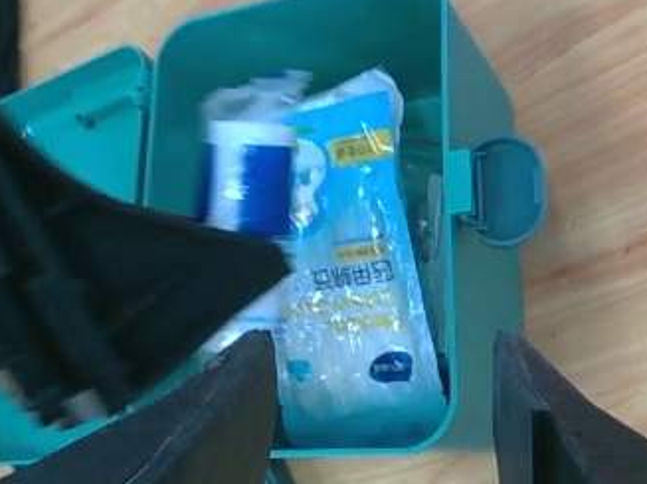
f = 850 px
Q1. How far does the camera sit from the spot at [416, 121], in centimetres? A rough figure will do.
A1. 46

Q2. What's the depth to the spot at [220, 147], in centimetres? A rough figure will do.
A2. 44

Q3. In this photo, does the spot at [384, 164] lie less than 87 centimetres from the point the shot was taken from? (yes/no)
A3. yes

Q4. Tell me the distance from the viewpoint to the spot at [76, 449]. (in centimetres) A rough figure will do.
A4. 10

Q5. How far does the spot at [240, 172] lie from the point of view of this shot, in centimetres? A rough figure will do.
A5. 43

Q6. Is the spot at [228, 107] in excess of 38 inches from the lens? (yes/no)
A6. no

